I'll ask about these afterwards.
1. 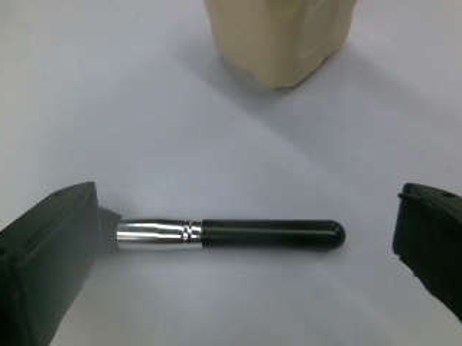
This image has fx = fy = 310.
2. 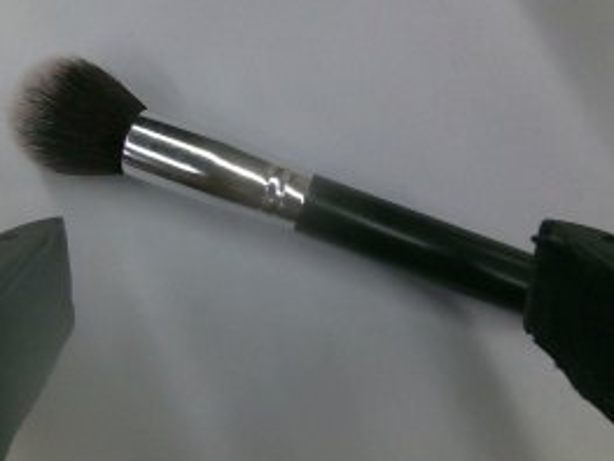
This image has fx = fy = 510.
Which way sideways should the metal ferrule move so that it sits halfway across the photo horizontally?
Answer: right
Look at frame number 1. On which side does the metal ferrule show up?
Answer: left
